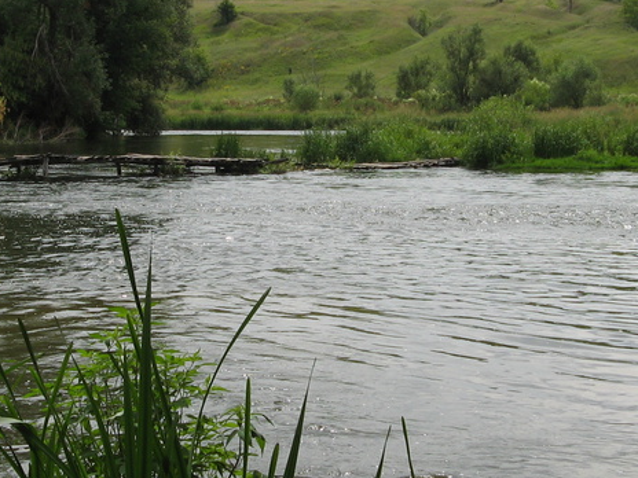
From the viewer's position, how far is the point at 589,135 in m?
38.7

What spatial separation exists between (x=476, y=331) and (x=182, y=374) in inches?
260

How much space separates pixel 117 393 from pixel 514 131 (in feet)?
114

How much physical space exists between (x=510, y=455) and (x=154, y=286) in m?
6.49

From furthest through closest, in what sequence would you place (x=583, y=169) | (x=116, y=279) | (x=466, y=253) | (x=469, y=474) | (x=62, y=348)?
(x=583, y=169) → (x=466, y=253) → (x=116, y=279) → (x=62, y=348) → (x=469, y=474)

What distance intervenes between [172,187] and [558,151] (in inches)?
602

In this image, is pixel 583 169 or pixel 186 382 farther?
pixel 583 169

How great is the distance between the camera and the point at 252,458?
574 cm

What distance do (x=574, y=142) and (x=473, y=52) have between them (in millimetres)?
33369

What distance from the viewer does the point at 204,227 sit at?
19.7 meters

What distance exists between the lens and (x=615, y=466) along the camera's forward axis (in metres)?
6.38

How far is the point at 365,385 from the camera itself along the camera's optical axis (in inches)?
326

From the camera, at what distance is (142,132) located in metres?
61.0

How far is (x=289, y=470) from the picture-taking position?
186 cm

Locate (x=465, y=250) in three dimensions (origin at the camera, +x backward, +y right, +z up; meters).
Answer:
(-16.63, 2.27, -0.17)

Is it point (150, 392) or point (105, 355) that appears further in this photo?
point (105, 355)

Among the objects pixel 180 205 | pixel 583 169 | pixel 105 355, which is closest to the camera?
pixel 105 355

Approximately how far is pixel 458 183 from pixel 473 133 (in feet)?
25.3

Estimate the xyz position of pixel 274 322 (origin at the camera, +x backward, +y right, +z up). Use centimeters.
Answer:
(-1082, -46, -84)

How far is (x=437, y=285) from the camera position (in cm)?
1336

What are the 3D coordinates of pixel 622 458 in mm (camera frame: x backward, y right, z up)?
(-6536, 1813, -1307)

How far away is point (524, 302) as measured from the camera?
1205 centimetres

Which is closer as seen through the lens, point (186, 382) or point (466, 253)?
point (186, 382)
